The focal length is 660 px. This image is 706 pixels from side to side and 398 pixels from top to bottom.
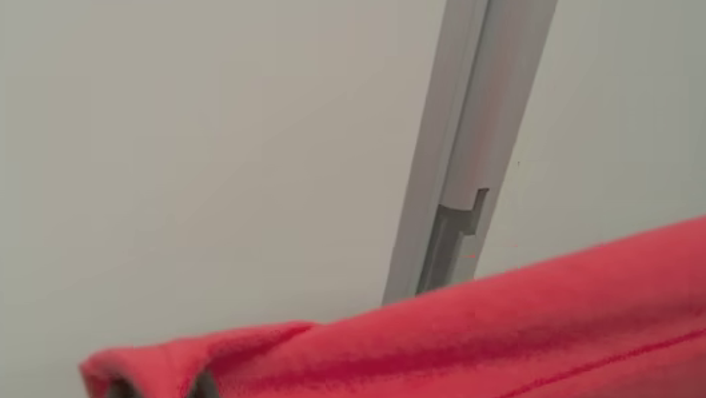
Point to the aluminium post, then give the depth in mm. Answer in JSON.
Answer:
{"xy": [497, 60], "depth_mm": 411}

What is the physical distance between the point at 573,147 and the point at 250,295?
0.220 metres

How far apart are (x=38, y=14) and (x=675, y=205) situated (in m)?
0.438

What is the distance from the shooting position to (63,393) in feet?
1.220

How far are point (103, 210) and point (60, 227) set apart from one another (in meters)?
0.025

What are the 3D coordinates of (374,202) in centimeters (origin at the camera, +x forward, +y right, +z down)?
(41.0, 1.1, 0.3)

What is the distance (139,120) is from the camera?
0.324 m

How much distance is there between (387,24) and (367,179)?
8.6 centimetres

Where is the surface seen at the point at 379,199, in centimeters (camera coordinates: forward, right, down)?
(41.1, 1.4, 0.1)

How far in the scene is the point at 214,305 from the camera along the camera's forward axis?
1.285 ft

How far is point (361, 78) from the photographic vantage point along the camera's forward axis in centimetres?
37.1

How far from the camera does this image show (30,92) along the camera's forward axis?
0.962 ft

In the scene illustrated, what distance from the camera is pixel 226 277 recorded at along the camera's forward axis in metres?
0.387

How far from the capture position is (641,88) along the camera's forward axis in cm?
46.2

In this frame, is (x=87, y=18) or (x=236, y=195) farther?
(x=236, y=195)

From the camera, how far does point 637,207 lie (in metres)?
0.509
